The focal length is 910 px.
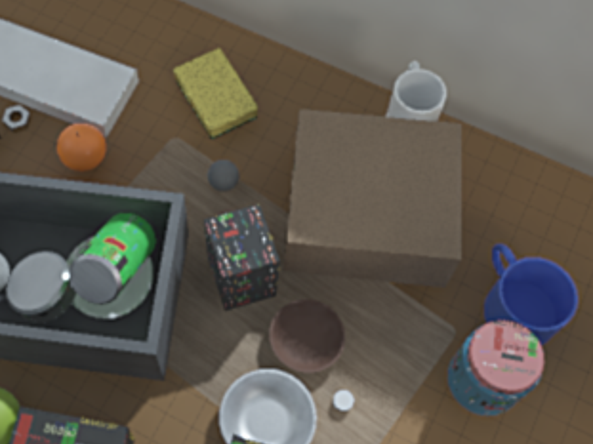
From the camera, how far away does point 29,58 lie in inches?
49.80

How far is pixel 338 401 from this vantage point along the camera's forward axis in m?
1.110

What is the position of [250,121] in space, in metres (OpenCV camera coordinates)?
(-0.064, -0.142, 1.275)

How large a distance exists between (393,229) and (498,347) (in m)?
0.183

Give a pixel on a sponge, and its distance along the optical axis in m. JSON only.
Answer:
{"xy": [216, 94], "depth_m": 1.260}

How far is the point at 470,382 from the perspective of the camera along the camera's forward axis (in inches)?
41.54

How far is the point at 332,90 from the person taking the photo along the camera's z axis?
1.305 m

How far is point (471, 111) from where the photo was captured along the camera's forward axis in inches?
55.56

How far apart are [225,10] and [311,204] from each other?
501 millimetres

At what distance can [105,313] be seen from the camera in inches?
44.49

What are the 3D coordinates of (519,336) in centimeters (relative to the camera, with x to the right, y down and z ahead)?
(24.8, 12.8, 105.1)

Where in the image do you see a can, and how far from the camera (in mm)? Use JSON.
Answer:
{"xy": [40, 288], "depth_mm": 1087}

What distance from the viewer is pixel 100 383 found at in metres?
1.115

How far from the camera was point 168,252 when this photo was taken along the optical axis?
106.1 centimetres
